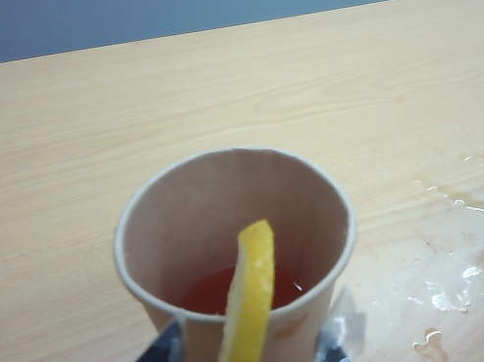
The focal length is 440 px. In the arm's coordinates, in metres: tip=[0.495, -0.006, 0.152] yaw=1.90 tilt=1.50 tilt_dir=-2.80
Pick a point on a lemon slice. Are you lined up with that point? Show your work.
Lemon slice: at (245, 309)
Spot straight below the gripper: (247, 340)
Gap right in the picture ~ 0.001 m
Gap up in the picture ~ -0.001 m
Picture right, in the arm's axes = (cos(yaw), sin(yaw)) = (cos(1.90), sin(1.90)) = (-0.323, 0.946)
Picture up, in the arm's axes = (-sin(yaw), cos(yaw)) = (-0.946, -0.323)
Move = gap right * picture right + gap up * picture up = 0.001 * (-0.323, 0.946) + (-0.001) * (-0.946, -0.323) = (0.001, 0.001) m
New position = tip + move = (0.495, -0.006) + (0.001, 0.001) = (0.496, -0.005) m
Distance to move = sqrt(0.001**2 + 0.001**2) = 0.001 m
Lined up (within 0.02 m)? 0.001 < 0.02, so yes
